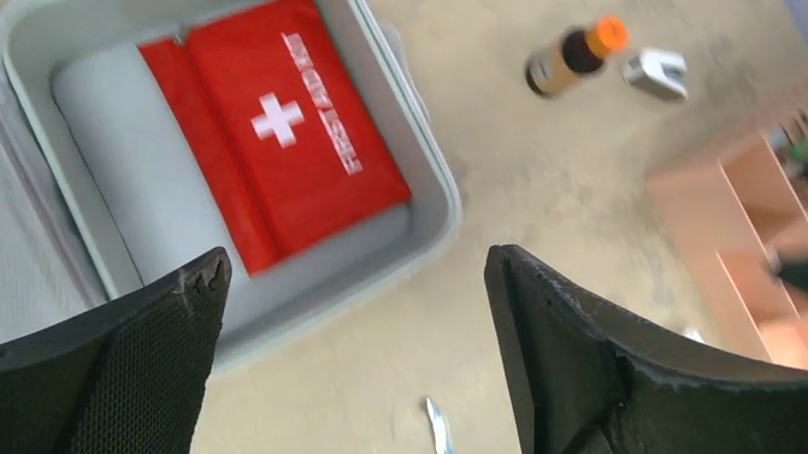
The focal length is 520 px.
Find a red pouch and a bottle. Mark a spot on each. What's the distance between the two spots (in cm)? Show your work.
Red pouch: at (279, 129), depth ~ 38.5 cm
Bottle: at (566, 62), depth ~ 43.8 cm
Gap across the image ~ 23.9 cm
Depth gap = 43.8 - 38.5 = 5.3 cm
Straight-line distance = sqrt(gap across the image**2 + depth gap**2) = sqrt(23.9**2 + 5.3**2) = 24.5 cm
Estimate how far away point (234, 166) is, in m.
0.37
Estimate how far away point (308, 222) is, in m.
0.38
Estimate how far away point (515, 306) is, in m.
0.14
